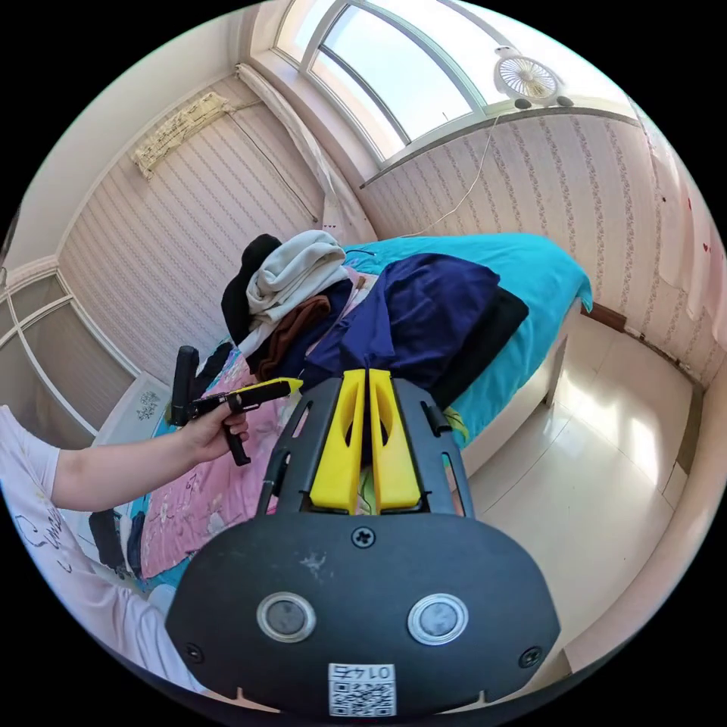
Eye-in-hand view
### Pick the farther one: point (332, 521) or point (226, 428).
It's point (226, 428).

### Tell me the distance from the viewpoint to point (313, 519). Use cm.
Estimated at 4.8 centimeters.

### How far are point (332, 521) and point (226, 428) from each other, in cm?
Roughly 30.9 centimeters.

